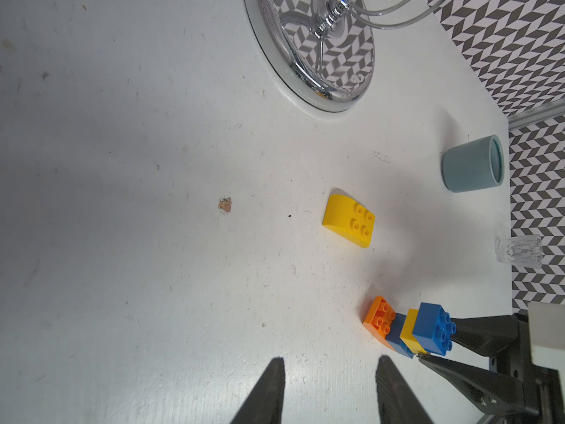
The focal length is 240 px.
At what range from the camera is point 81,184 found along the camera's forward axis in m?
0.152

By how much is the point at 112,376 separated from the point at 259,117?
19.6 cm

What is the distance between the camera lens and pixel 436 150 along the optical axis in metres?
0.387

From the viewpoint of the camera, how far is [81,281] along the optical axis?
147mm

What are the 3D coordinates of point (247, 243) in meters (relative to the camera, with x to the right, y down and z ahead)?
(-0.027, 0.025, 0.198)

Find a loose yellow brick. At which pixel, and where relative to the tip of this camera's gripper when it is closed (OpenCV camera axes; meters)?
[348, 222], offset (0.054, -0.045, 0.142)

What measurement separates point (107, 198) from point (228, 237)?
7.4cm

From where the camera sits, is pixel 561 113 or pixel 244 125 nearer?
pixel 244 125

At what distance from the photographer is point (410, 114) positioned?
1.154ft

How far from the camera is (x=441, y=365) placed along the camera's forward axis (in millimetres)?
198

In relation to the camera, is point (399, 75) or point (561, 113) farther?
point (561, 113)

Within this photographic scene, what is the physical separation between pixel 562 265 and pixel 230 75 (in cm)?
89.4

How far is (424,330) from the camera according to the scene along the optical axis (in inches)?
7.91

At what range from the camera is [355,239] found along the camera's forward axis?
0.813ft

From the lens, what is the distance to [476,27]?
44.7 centimetres

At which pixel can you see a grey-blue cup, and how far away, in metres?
[473, 169], 0.344 metres

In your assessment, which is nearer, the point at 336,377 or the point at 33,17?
the point at 33,17

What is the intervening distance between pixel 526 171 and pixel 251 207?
0.879 m

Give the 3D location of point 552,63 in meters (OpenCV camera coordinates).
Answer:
(0.621, -0.327, 0.482)
